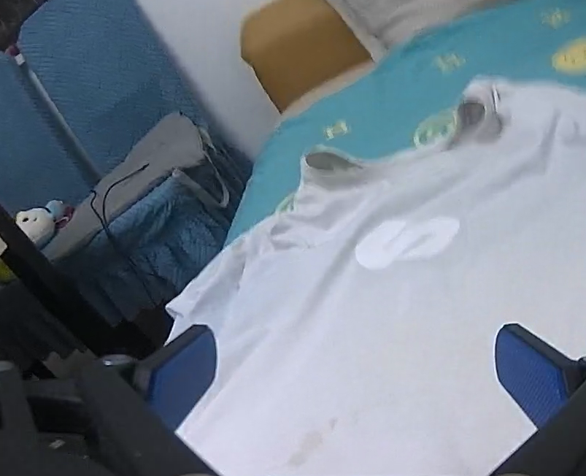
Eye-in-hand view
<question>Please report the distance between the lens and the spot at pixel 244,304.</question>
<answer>Around 54.7 cm</answer>
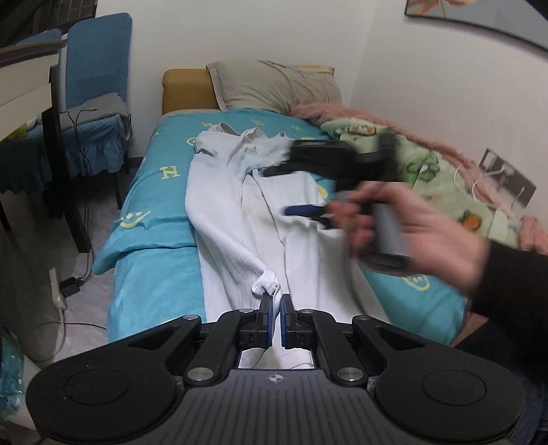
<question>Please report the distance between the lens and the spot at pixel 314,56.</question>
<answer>Around 114.3 cm</answer>
